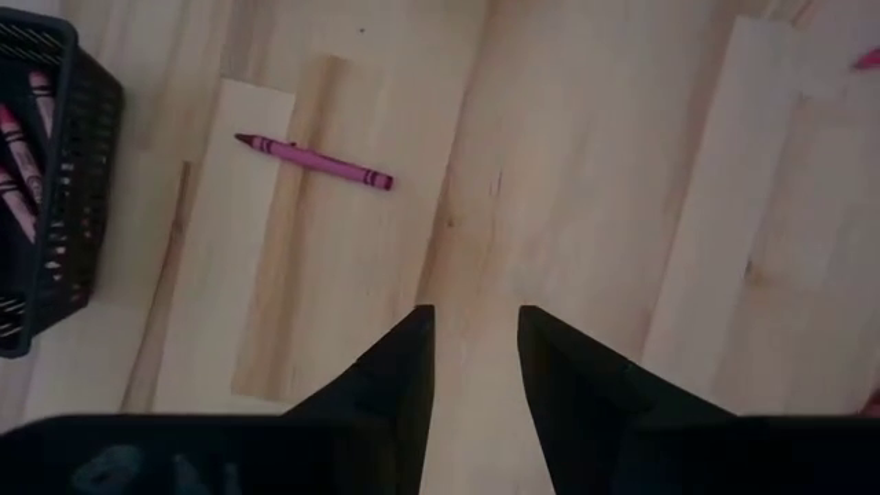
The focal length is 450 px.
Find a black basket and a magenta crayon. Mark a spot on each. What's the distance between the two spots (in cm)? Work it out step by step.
Black basket: at (47, 267), depth: about 20.8 cm
Magenta crayon: at (312, 160), depth: about 24.9 cm
Offset in the image plane: about 12.8 cm
Depth offset = 24.9 - 20.8 = 4.1 cm
Straight-line distance = sqrt(offset in the image plane^2 + depth offset^2) = sqrt(12.8^2 + 4.1^2) = 13.4 cm
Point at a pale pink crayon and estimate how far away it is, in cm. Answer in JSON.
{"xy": [41, 87], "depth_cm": 23.9}
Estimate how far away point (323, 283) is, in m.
0.257
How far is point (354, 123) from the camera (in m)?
0.252
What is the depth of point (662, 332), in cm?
26.2
